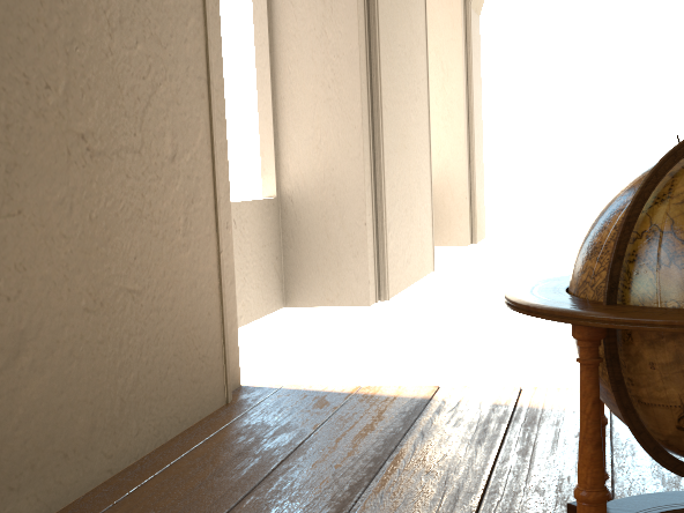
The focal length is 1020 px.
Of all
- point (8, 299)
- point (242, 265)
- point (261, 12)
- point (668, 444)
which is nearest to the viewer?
point (668, 444)

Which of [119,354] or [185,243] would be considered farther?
[185,243]

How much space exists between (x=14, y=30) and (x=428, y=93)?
390 inches

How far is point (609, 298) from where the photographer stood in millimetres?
2624

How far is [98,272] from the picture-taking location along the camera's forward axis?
466 cm

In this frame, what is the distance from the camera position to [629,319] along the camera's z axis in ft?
7.93

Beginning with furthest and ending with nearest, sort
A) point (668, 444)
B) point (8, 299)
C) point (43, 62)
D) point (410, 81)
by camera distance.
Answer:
point (410, 81) > point (43, 62) > point (8, 299) > point (668, 444)

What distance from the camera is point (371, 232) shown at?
10524 millimetres

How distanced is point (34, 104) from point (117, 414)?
1.50 m

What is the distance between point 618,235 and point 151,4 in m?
3.38

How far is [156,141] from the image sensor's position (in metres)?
5.30

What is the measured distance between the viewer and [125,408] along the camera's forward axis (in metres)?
4.87

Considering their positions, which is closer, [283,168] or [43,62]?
[43,62]

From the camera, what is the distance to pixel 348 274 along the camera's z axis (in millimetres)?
10412

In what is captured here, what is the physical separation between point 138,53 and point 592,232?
2984 millimetres

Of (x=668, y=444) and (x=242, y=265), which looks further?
(x=242, y=265)

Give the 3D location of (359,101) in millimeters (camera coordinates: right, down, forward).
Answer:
(178, -1539, 10227)

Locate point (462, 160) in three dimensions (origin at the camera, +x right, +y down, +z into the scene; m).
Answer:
(2.10, -1.67, 17.88)

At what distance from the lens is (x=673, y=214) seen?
2.61 meters

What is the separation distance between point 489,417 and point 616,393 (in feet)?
9.56

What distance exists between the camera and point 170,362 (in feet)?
17.7

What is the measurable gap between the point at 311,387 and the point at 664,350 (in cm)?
413

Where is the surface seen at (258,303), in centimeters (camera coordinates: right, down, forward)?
(-80, 45, 981)
